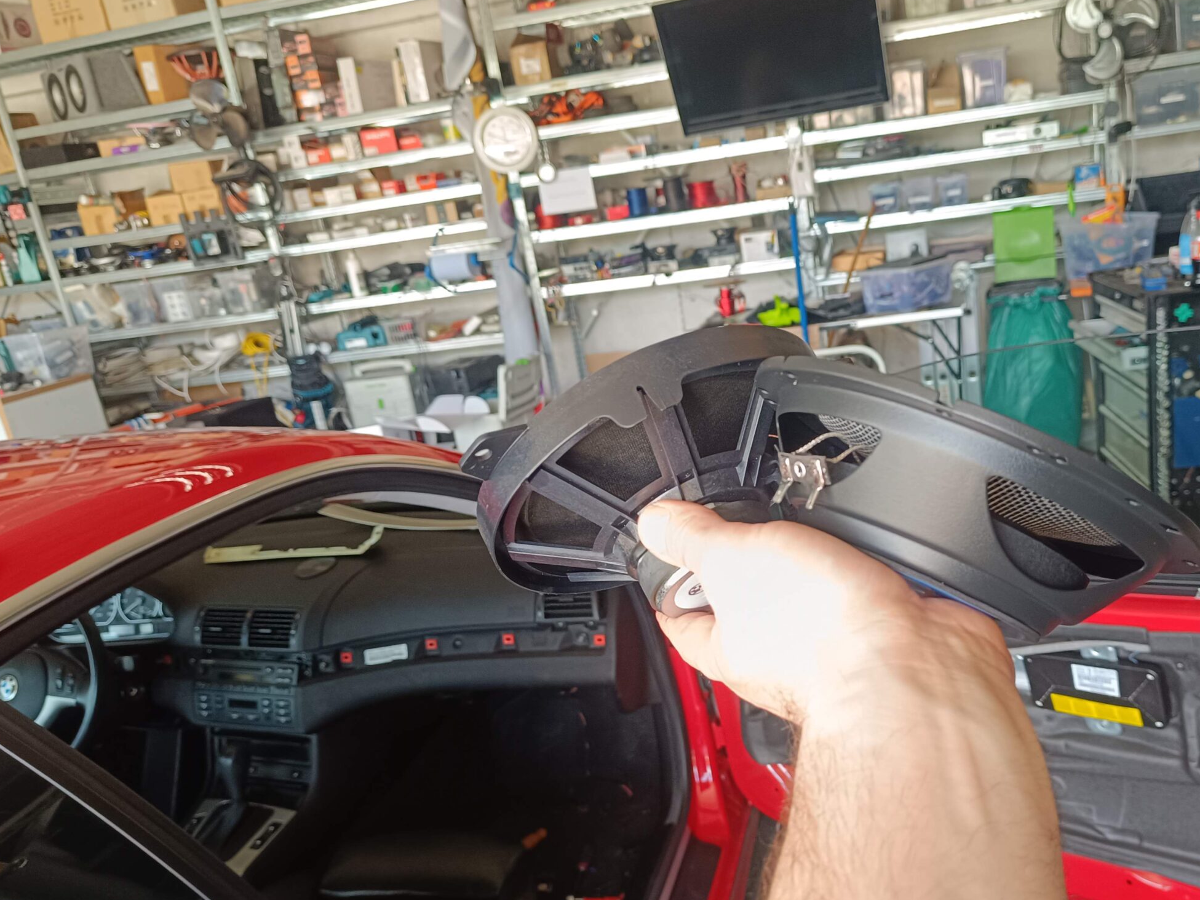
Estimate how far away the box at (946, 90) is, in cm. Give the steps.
Edge pixels: (944, 61), (944, 112)
True size ≈ 20.3 cm
Size in pixels = 112 − 61 = 51 px
Focal length ≈ 1090 px
Depth = focal length × true size / size in pixels = 1090 × 20.3 / 51 = 433.9 cm
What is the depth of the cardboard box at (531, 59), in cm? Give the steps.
Edge pixels: (527, 34), (527, 85)
True size ≈ 23.2 cm
Size in pixels = 85 − 34 = 51 px
Depth = focal length × true size / size in pixels = 1090 × 23.2 / 51 = 495.8 cm
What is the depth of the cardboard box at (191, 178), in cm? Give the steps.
Edge pixels: (168, 170), (221, 164)
True size ≈ 24.7 cm
Size in pixels = √((221 − 168)² + (170 − 164)²) = 53 px
Depth = focal length × true size / size in pixels = 1090 × 24.7 / 53 = 508.0 cm
